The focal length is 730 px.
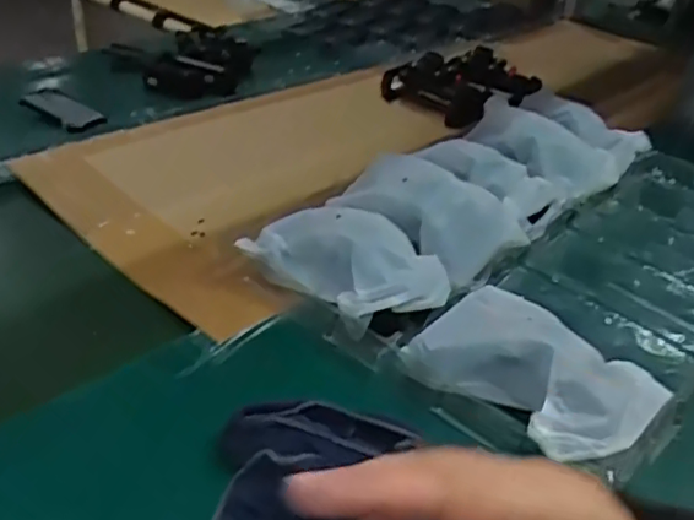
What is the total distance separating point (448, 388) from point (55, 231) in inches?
15.63

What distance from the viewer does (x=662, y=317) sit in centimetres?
61.7

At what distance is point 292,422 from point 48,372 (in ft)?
0.606

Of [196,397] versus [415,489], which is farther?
[196,397]

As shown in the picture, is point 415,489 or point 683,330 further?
point 683,330

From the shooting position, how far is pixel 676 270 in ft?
2.278

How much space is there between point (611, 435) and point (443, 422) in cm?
10.8

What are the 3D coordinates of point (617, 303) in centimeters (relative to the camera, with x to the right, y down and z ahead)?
(23.0, 3.7, 62.5)

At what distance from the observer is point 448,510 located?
0.234 metres

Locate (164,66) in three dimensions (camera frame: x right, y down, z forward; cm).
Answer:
(-23.6, -25.0, 95.2)

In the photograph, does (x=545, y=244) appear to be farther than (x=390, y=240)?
Yes

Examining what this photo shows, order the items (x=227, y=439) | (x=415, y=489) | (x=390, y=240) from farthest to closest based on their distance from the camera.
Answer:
(x=390, y=240) → (x=227, y=439) → (x=415, y=489)

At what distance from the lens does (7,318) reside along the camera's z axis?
57.7cm

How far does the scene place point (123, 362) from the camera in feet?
1.721

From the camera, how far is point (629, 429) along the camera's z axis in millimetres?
483

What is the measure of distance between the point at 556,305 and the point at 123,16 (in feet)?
3.712

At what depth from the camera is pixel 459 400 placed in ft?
1.695

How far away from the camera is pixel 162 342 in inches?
21.31

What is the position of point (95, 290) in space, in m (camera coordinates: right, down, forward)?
(-0.209, 0.025, 0.609)

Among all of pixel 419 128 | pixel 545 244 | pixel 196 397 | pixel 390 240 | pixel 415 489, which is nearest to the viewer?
pixel 415 489

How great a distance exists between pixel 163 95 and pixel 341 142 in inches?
11.18

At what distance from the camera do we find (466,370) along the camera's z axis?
0.508 meters

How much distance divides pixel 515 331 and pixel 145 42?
3.776 ft
